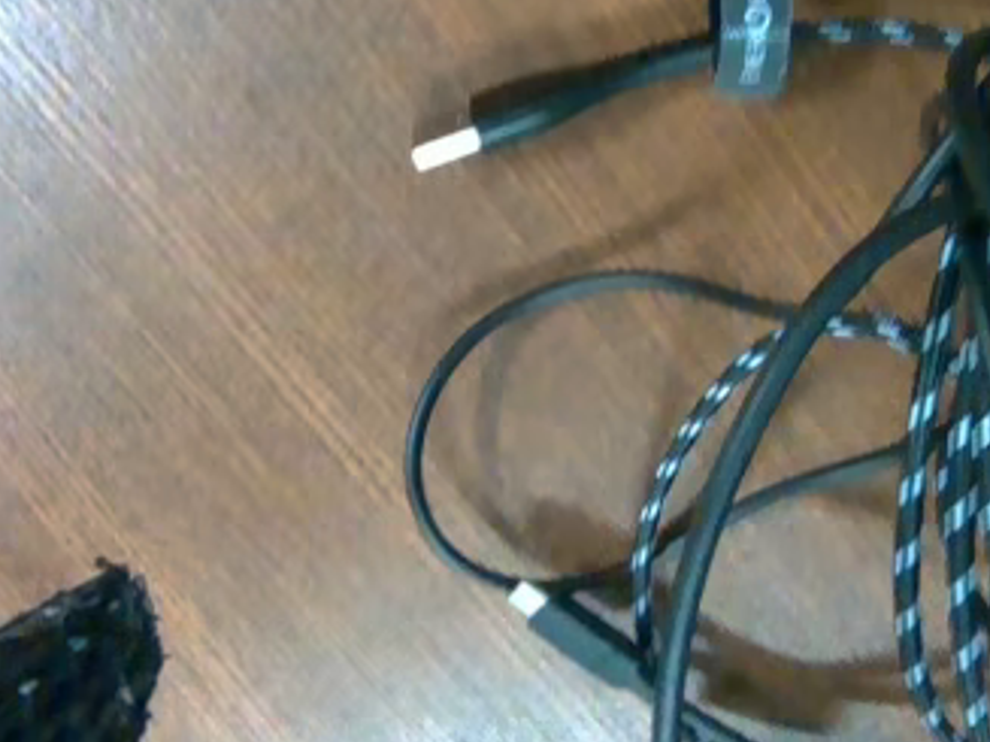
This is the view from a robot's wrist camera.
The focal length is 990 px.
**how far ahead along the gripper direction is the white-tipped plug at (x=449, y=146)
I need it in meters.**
roughly 0.117 meters

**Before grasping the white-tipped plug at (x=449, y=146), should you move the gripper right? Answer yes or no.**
no

